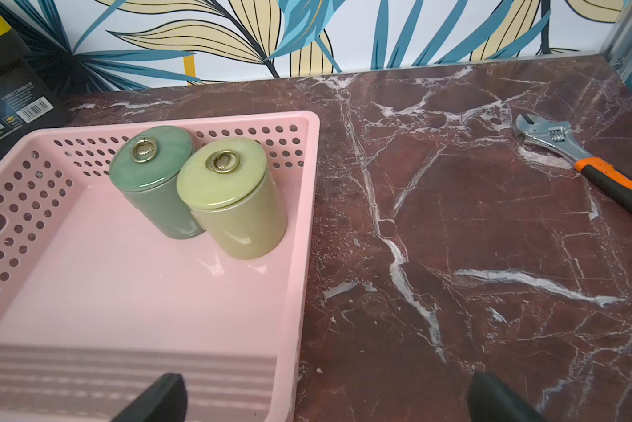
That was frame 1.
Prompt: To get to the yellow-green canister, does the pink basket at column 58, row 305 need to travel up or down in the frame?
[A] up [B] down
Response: [A] up

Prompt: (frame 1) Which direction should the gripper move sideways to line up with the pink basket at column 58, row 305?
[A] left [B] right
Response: [A] left

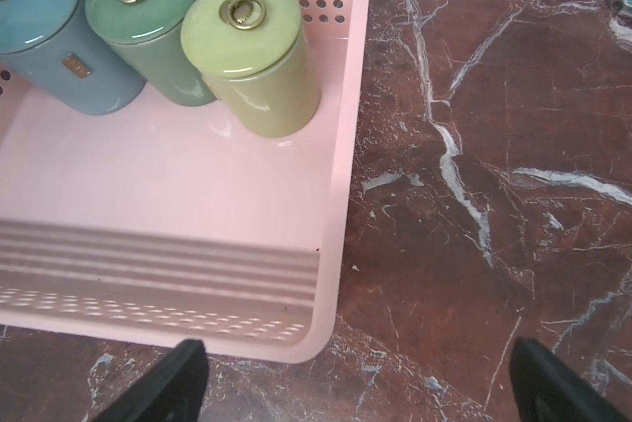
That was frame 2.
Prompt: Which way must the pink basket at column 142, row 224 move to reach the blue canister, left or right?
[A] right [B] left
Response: [B] left

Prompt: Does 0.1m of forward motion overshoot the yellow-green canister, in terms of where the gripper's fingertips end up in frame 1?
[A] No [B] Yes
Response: [A] No

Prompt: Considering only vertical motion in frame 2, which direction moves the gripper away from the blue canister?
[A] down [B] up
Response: [A] down

